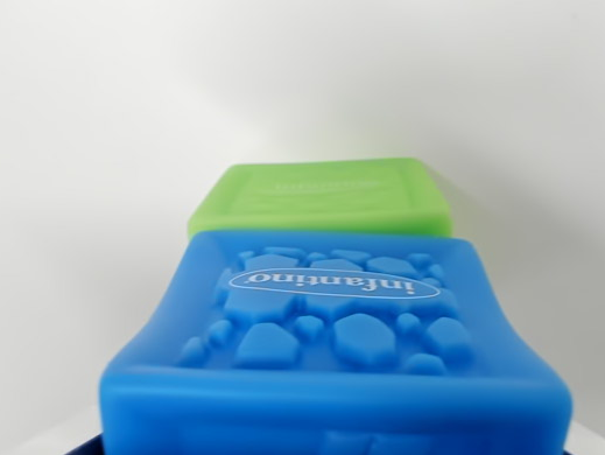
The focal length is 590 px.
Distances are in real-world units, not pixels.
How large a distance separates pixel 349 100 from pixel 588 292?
0.311 ft

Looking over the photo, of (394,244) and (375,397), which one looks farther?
(394,244)

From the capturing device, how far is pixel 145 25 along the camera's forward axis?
164 mm

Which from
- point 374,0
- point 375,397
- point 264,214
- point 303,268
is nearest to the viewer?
point 375,397

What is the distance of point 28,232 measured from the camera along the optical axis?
0.605 feet

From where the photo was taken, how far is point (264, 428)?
0.224 feet

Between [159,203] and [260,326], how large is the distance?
111mm

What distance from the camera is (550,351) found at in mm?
186

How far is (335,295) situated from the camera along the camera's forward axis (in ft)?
0.272

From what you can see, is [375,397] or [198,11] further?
[198,11]

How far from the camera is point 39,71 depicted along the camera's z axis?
17.0 centimetres

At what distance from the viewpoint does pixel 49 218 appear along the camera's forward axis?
183mm

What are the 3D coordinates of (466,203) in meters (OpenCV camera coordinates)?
(0.049, -0.007, 0.174)

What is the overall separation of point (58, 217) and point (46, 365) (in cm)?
5.1

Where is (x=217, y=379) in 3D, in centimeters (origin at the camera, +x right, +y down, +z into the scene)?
(-1.0, 1.7, 6.8)

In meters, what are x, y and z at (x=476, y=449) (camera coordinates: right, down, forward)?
(0.021, 0.026, 0.070)

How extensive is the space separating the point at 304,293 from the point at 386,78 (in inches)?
3.88

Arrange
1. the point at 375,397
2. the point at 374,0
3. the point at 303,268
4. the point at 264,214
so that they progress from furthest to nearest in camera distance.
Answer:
the point at 374,0 → the point at 264,214 → the point at 303,268 → the point at 375,397

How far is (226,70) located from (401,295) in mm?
104

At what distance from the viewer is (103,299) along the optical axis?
190 millimetres

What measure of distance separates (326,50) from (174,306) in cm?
10.3

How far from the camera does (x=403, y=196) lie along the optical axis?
13.3 centimetres

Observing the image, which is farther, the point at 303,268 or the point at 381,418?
the point at 303,268
